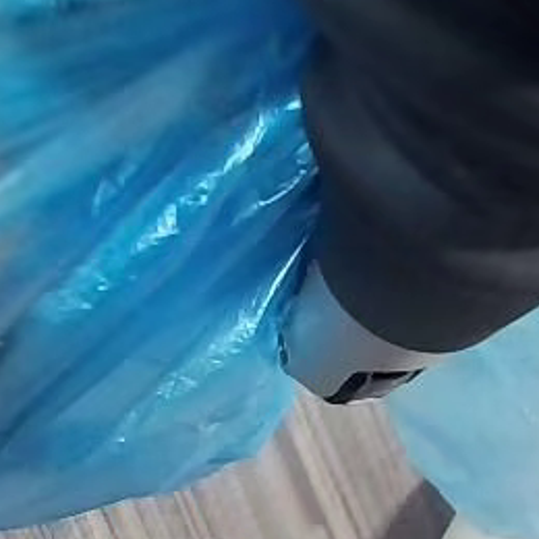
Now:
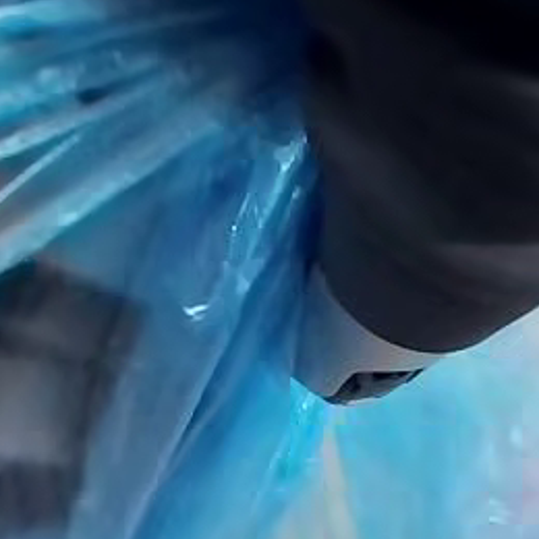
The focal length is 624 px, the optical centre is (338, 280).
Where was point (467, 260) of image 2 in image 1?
on the gripper
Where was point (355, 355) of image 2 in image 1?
on the gripper
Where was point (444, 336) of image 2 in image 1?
on the gripper
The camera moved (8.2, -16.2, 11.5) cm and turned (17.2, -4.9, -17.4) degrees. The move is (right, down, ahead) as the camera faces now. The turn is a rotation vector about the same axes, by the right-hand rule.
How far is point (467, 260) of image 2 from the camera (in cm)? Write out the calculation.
In image 1: it moves with the camera, so can't triangulate
Estimated depth ~ 7.4 cm
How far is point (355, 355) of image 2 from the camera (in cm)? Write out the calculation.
In image 1: it moves with the camera, so can't triangulate
Estimated depth ~ 10.0 cm
